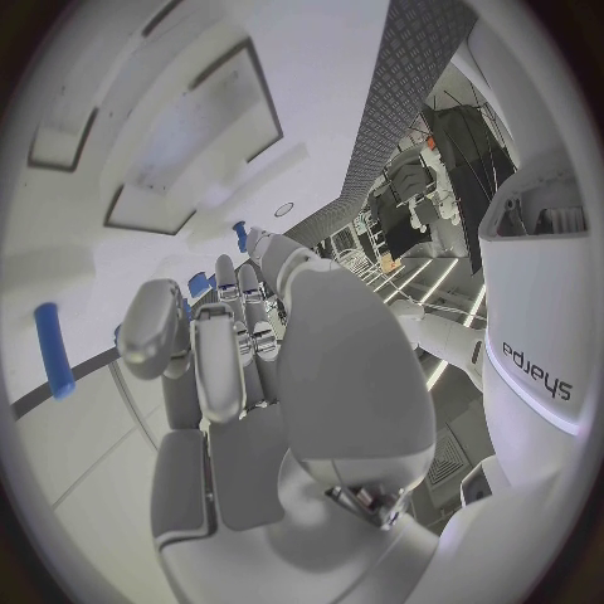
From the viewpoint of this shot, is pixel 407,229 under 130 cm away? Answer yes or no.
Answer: No.
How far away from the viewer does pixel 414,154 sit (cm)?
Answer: Looks like 101.4 cm.
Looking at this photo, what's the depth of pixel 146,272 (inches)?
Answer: 3.9 in from the camera.
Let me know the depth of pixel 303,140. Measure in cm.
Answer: 8.7 cm from the camera.
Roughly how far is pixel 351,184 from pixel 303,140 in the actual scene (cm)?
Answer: Looks like 16.6 cm.
